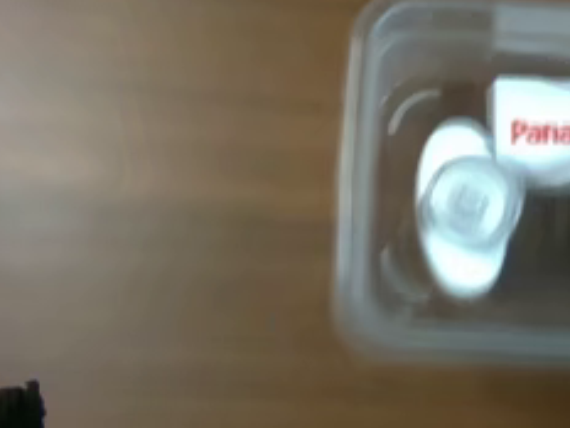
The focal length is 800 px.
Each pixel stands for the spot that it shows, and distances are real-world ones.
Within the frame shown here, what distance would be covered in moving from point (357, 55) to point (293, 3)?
0.135 ft

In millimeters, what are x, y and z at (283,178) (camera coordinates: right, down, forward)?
(1, -17, 387)

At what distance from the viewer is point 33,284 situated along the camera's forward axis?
0.395 metres

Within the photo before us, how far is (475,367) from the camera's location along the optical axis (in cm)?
37.1

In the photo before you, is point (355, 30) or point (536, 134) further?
point (355, 30)

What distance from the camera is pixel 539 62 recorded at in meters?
0.378

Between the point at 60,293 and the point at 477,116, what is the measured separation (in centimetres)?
21.1

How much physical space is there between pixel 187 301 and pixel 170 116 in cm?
8.7

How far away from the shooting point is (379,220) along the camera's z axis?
0.382 m

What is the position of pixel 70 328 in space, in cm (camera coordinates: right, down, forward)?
(-9.5, 5.1, 39.1)

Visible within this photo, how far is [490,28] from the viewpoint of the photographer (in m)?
0.383

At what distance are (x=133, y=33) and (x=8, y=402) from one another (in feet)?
1.062

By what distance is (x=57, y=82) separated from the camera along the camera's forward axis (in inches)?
15.83

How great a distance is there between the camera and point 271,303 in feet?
1.256

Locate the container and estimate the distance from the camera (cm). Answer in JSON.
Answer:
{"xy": [359, 170], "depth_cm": 38.3}

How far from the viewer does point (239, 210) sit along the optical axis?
1.273 ft

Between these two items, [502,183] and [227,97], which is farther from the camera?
[227,97]
